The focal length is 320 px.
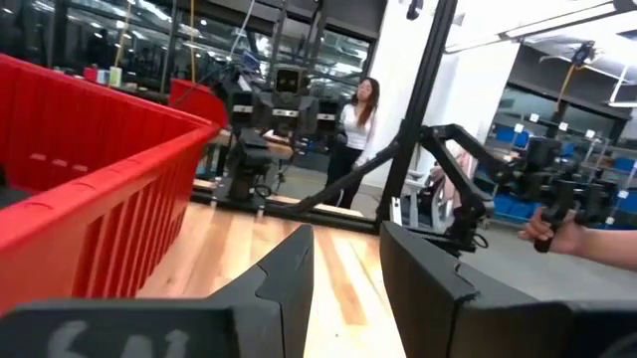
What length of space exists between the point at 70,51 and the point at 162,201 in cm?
515.3

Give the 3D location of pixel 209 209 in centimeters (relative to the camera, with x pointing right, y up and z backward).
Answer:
(-24.8, -6.1, -71.7)

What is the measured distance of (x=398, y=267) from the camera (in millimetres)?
86

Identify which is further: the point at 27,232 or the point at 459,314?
the point at 27,232

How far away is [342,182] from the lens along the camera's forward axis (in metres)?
0.788

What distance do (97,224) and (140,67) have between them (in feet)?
16.296

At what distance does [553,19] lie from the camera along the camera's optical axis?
305.2 centimetres

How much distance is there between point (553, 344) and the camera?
38mm

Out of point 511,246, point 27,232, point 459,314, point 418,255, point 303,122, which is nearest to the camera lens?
point 459,314

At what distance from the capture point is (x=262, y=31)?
4.549 meters

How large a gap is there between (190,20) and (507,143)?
5127 mm

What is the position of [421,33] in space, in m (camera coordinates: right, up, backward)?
(1.522, 2.246, -4.834)

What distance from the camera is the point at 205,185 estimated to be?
2.759 feet

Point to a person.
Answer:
(356,118)

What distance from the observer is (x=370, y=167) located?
30.96 inches

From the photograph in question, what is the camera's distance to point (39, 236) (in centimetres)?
11.4

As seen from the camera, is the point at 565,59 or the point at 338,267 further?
the point at 565,59

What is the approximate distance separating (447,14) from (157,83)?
452.5 centimetres
